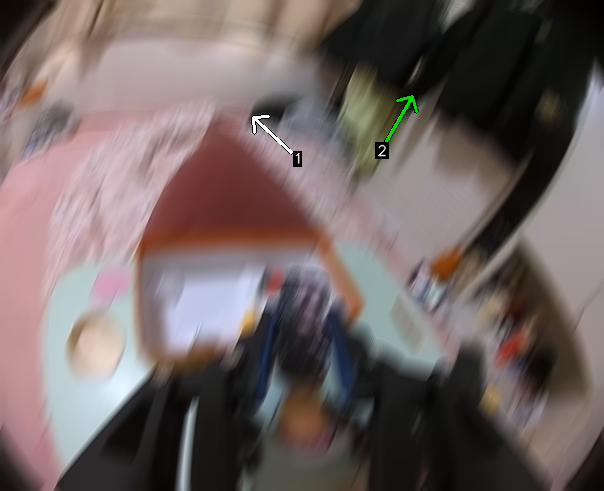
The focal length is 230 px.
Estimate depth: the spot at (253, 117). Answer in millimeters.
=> 1160
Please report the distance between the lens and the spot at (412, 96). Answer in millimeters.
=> 596
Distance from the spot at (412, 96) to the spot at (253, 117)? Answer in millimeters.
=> 902
